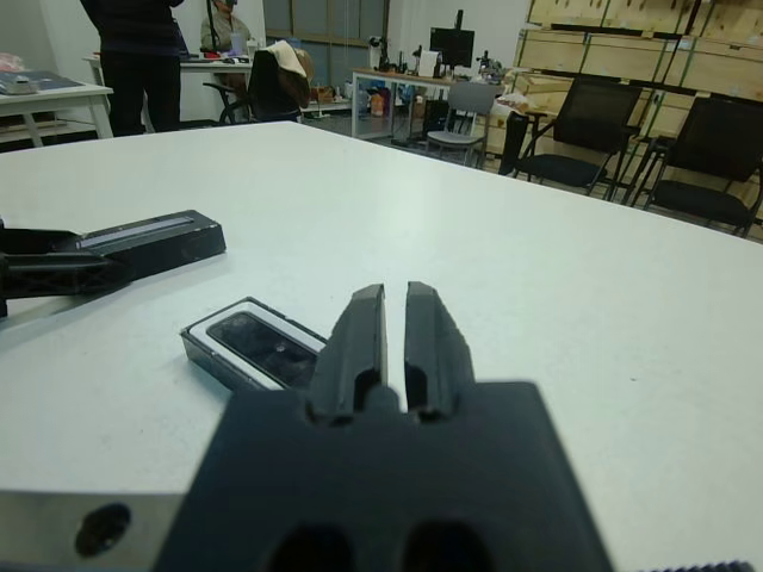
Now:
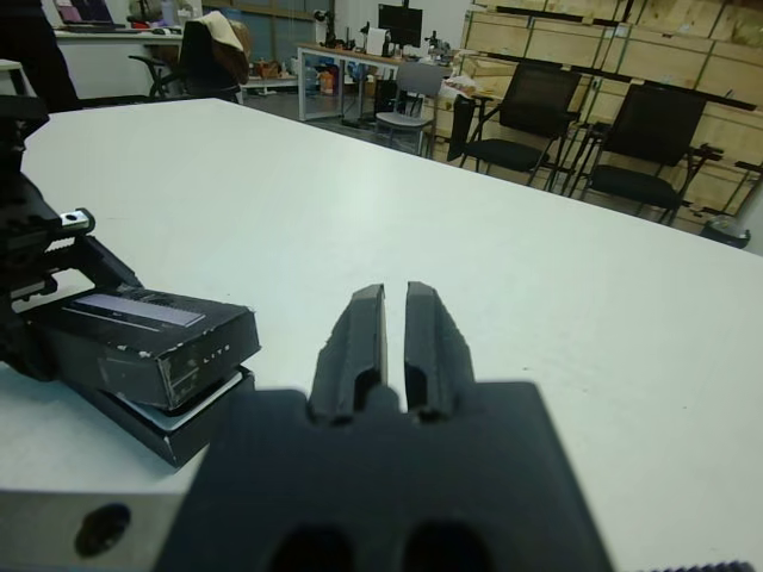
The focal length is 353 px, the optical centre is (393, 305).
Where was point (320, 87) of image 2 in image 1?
[370, 109]
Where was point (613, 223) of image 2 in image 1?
[700, 238]
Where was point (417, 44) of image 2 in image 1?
[468, 64]
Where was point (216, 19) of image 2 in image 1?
[282, 48]
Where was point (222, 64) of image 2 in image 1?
[286, 90]
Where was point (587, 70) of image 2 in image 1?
[647, 84]
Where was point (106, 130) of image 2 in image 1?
[200, 150]
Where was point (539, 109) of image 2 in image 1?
[596, 123]
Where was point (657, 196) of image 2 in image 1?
[726, 212]
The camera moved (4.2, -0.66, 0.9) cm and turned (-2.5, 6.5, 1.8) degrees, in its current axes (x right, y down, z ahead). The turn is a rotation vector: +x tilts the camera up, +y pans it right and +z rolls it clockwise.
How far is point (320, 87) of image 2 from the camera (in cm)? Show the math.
Same point in image 1: (370, 109)
Lens distortion: small
Corrected for the turn = (370, 109) rotated by (2.5, -6.5, -1.8) degrees = (321, 87)
Disparity in x = 321 - 320 = 1 px, too small to triangulate
Depth ≈ 424.9 cm
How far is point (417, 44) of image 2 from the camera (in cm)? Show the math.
Same point in image 1: (468, 64)
Lens distortion: small
Corrected for the turn = (468, 64) rotated by (2.5, -6.5, -1.8) degrees = (421, 43)
Disparity in x = 421 - 417 = 4 px, too small to triangulate
Depth ≈ 344.4 cm
